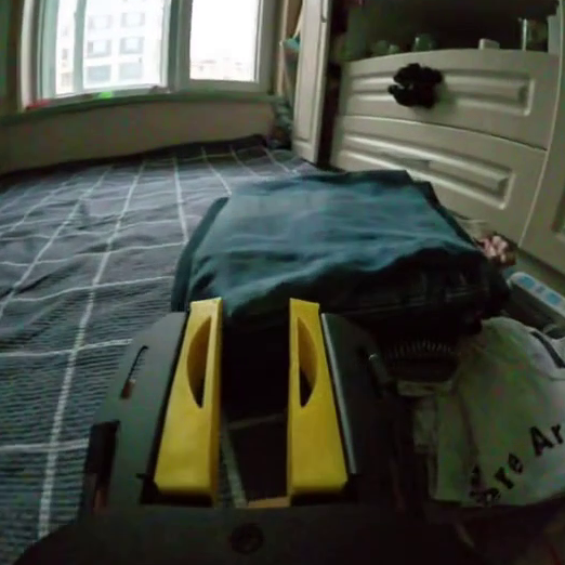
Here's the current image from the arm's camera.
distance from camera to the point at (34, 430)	27.8 centimetres
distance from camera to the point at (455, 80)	82.5 centimetres
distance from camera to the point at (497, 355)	32.8 centimetres
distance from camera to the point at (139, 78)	184.4 centimetres
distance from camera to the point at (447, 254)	28.2 centimetres
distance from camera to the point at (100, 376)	37.5 centimetres
